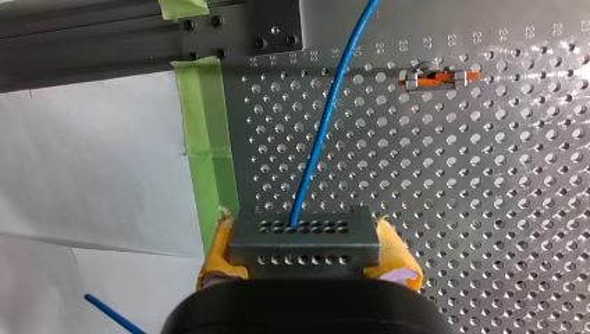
Operator: Out of pixel (202, 114) and pixel (107, 242), which is closer in?
Robot: pixel (202, 114)
Operator: Give the depth of pixel (497, 221) relative to the camera. I need it in centimeters. Number only.
Robot: 38.6
Operator: What's the camera depth reading for pixel (373, 174) (centimeters)? Number only.
Robot: 40.7
Operator: distance camera pixel (564, 100)
I need it in centimeters. Number only.
Robot: 34.8
Operator: What's the range from the camera to pixel (354, 194) (centimeters)? Number only.
Robot: 41.3
Operator: Compute the depth of pixel (181, 159) in camera coordinates. I need it in centimeters. Number only.
Robot: 45.2
